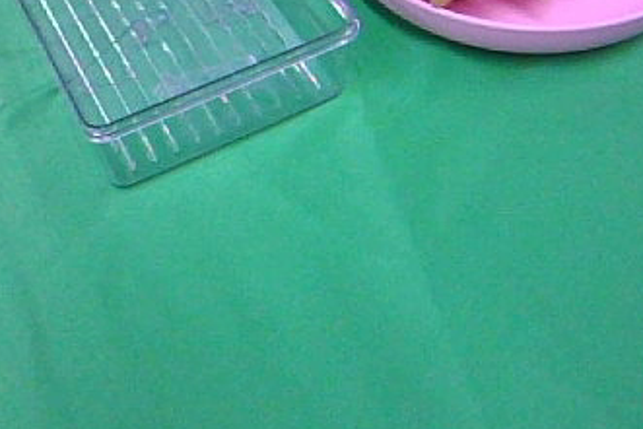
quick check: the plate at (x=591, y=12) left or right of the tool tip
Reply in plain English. To center on the plate, the arm must translate right.
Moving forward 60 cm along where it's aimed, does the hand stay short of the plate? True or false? False
